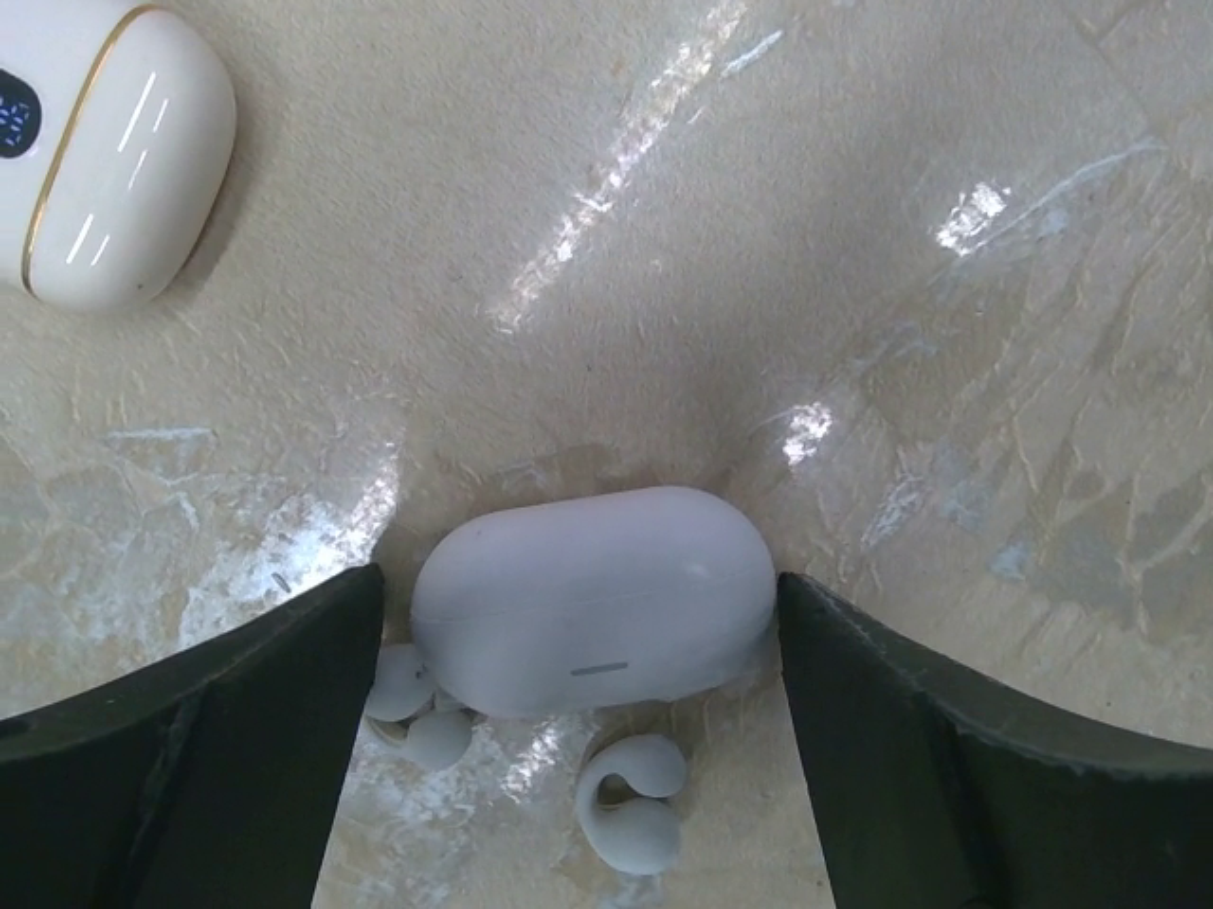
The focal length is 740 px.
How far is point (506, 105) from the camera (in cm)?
13.4
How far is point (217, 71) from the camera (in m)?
0.122
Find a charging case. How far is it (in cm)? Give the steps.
Location: (626, 597)
Opposite edges: (412, 629), (774, 578)
Apparent size = √((774 - 412)² + (629 - 578)²) = 366 px
Real size ≈ 6.8 cm
Depth = focal length · real size / apparent size = 740 · 6.8 / 366 = 13.7 cm
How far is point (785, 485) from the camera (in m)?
0.148
